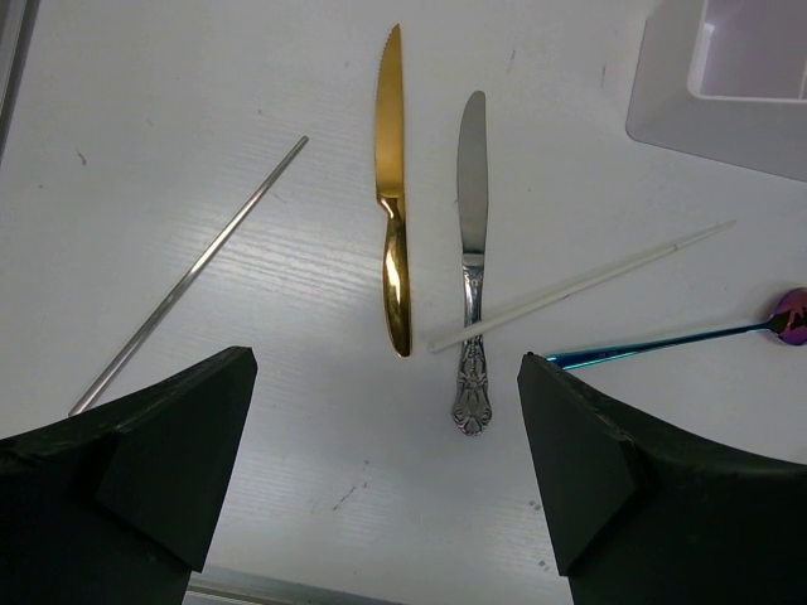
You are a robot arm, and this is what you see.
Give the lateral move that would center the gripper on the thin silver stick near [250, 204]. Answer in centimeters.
9.5 centimeters to the left.
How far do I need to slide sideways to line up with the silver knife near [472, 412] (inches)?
2.0 inches to the right.
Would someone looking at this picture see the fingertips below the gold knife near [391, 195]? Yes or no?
Yes.
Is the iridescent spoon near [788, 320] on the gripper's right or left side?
Right.
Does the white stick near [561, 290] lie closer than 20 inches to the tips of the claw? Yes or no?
Yes.
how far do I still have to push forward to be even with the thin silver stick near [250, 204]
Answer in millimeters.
172 millimeters.
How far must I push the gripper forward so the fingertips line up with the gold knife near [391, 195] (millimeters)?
180 millimeters.
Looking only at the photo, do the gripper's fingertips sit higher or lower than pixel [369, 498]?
Higher.
